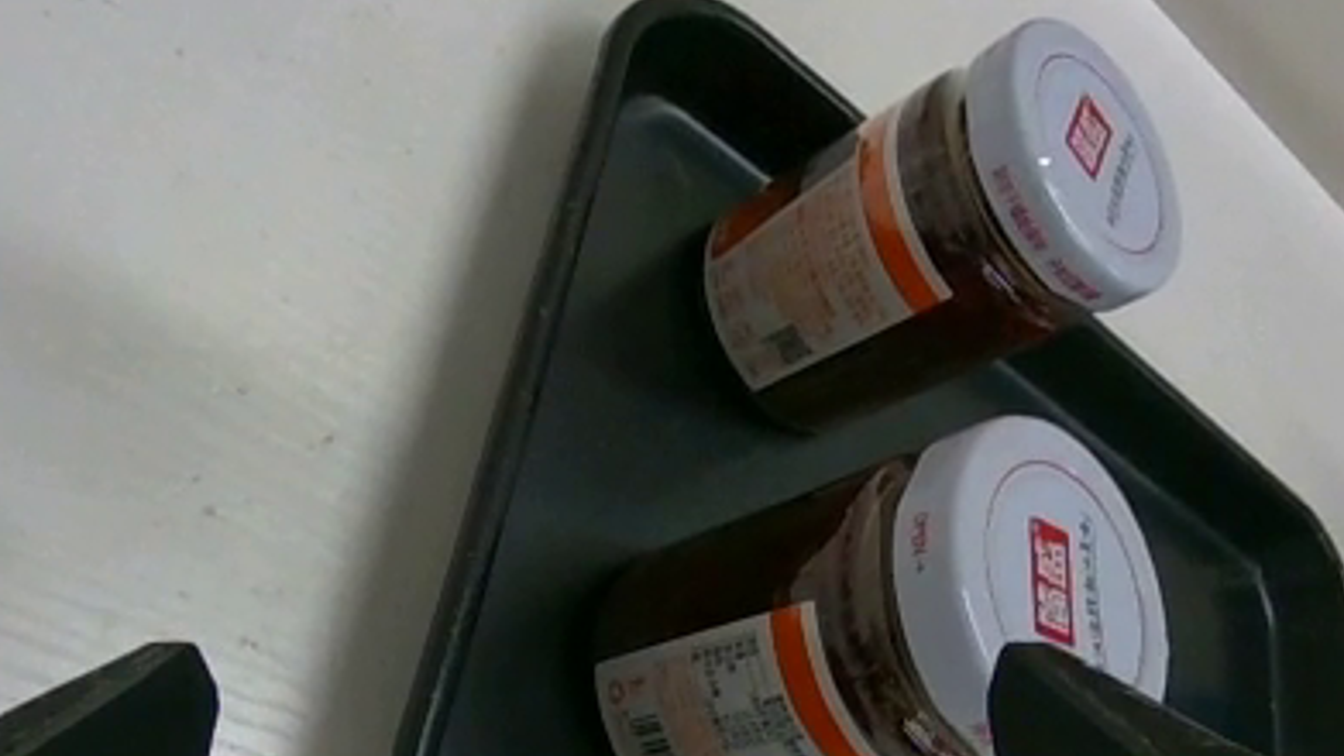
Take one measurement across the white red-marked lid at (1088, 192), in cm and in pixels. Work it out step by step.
Physical span ≈ 5.7 cm
Edges: (999, 43), (1147, 291)
Apparent span = √((1147 - 999)² + (291 - 43)²) = 289 px
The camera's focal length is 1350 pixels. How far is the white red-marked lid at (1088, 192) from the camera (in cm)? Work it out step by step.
Distance from the camera = focal length · physical span / apparent span = 1350 · 5.7 / 289 = 26.6 cm
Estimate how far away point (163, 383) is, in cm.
23.2
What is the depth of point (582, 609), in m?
0.28
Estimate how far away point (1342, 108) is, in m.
0.62
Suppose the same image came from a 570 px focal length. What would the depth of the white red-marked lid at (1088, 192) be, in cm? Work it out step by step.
Distance from the camera = focal length · physical span / apparent span = 570 · 5.7 / 289 = 11.2 cm
